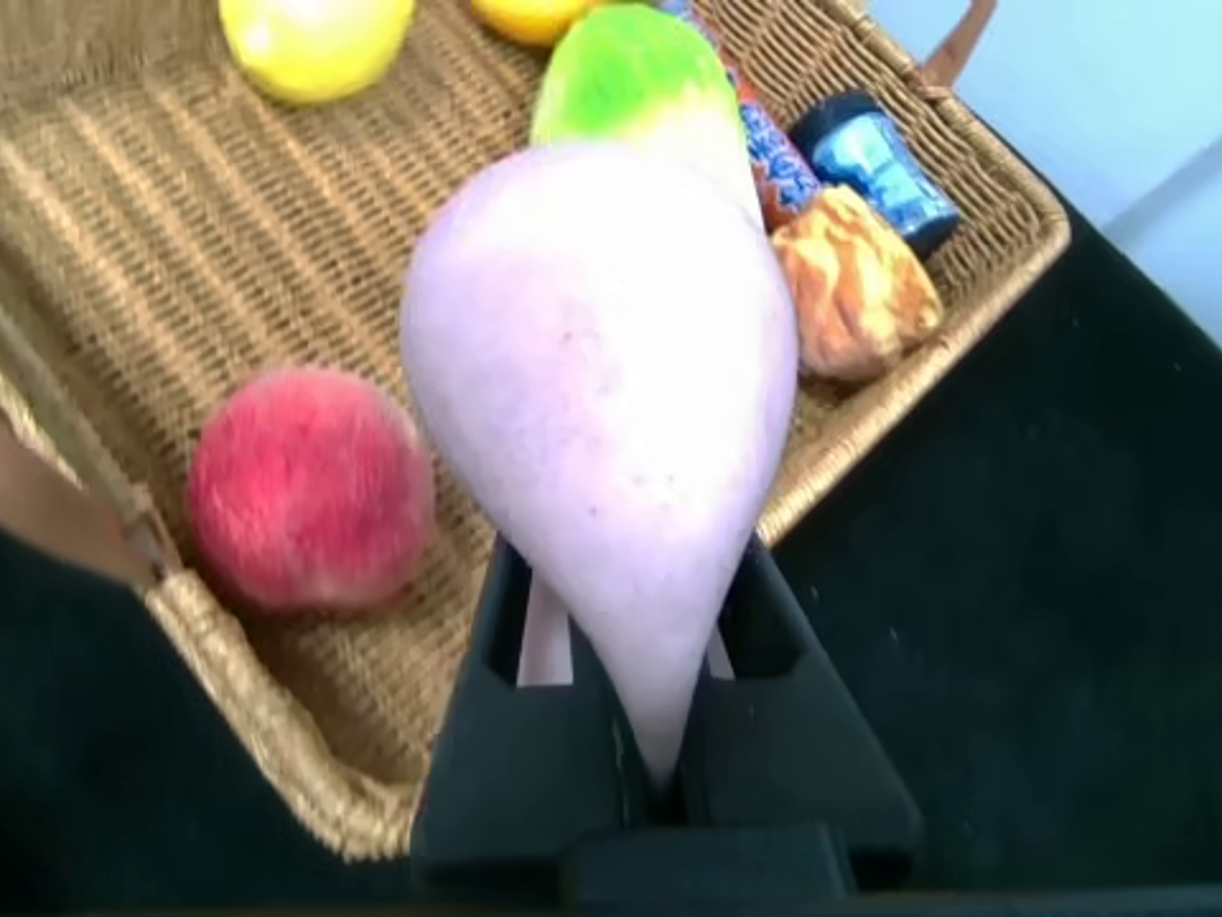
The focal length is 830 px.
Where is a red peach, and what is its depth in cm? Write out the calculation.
Location: (311, 490)
Edge pixels: (306, 365), (315, 609)
Apparent size = √((315 - 306)² + (609 - 365)²) = 244 px
Actual size ≈ 6.4 cm
Depth = focal length · actual size / apparent size = 830 · 6.4 / 244 = 21.8 cm
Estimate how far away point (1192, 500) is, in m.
0.40
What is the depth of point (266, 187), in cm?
30.8
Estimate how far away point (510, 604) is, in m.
0.09
